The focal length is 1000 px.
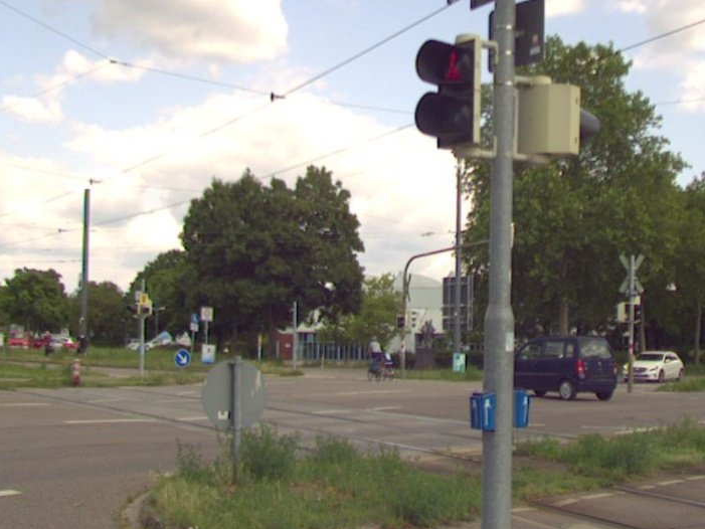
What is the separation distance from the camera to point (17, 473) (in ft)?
34.0

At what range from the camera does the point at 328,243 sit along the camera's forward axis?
232 ft

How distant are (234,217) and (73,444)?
49.5m

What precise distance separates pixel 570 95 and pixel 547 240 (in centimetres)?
4622

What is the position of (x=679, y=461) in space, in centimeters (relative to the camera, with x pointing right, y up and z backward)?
(397, -232, -1193)

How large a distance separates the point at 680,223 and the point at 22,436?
2217 inches

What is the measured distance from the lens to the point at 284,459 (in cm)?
895

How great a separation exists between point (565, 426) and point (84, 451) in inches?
351

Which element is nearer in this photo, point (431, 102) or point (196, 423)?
point (431, 102)

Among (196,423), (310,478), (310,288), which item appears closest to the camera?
(310,478)

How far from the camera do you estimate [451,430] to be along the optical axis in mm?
17103

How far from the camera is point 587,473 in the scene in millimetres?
10877

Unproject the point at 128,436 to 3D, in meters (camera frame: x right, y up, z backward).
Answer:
(-3.29, -2.48, -14.81)

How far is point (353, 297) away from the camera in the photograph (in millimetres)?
67821

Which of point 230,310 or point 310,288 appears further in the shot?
point 230,310

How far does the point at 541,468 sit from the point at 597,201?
42.0 m

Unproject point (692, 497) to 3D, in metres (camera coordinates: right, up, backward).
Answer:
(3.26, -2.16, -9.39)

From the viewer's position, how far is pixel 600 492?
958 centimetres

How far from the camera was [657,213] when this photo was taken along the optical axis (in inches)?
2115

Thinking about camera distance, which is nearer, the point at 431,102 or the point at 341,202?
the point at 431,102

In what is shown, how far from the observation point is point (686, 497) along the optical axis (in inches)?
372

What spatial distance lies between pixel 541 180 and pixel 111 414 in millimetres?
33987

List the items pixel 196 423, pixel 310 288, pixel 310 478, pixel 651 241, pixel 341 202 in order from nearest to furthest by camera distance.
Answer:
1. pixel 310 478
2. pixel 196 423
3. pixel 651 241
4. pixel 310 288
5. pixel 341 202
